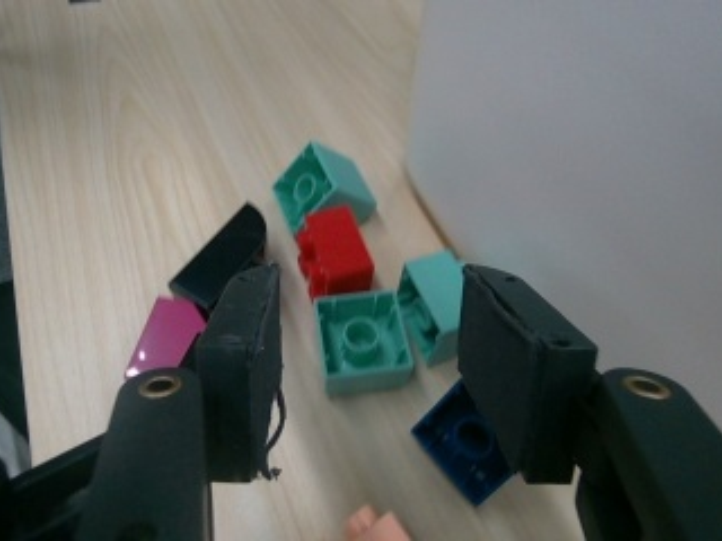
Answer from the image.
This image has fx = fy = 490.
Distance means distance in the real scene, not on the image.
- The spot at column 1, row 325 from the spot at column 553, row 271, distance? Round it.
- About 30 centimeters, straight-line.
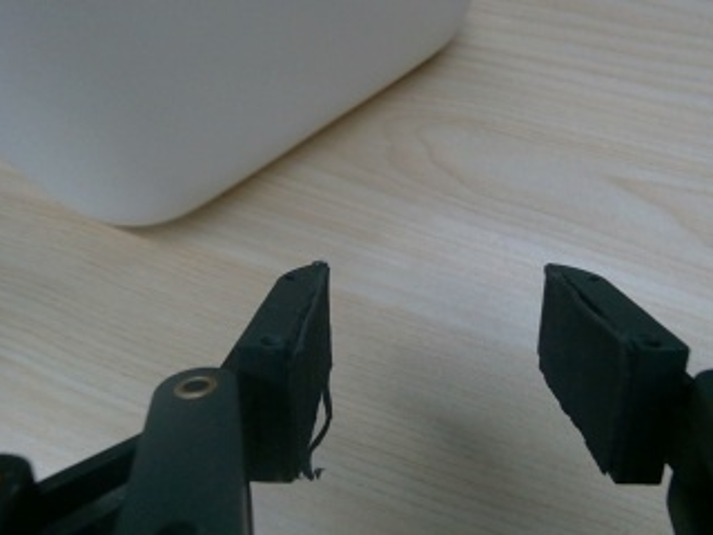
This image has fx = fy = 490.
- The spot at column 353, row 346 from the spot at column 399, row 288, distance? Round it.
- About 2 centimeters, straight-line.
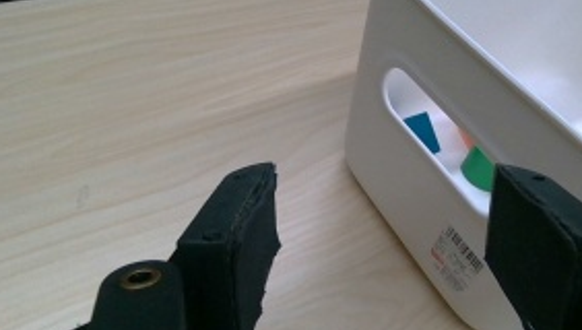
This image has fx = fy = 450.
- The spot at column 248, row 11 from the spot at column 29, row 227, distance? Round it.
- About 25 centimeters, straight-line.
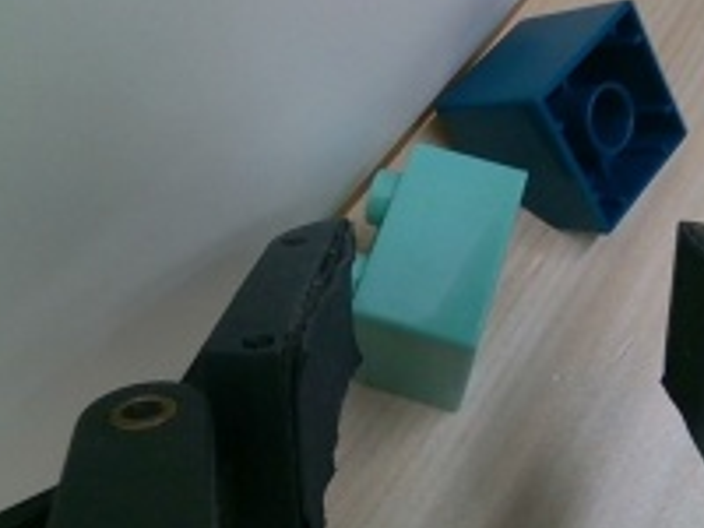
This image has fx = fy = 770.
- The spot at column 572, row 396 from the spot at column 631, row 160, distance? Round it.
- About 5 centimeters, straight-line.
